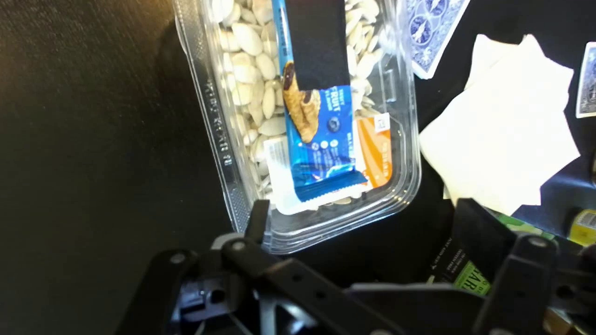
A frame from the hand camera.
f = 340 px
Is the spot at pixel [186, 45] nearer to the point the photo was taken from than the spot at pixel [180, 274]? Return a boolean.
false
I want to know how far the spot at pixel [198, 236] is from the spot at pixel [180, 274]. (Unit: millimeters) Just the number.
176
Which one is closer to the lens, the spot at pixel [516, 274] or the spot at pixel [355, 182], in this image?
spot at pixel [516, 274]
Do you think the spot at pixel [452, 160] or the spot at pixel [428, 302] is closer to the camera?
spot at pixel [428, 302]
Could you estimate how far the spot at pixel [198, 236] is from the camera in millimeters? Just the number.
267
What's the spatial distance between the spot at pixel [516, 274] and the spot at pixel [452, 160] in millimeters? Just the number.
276
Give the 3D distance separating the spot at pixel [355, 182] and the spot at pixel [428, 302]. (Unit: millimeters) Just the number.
131
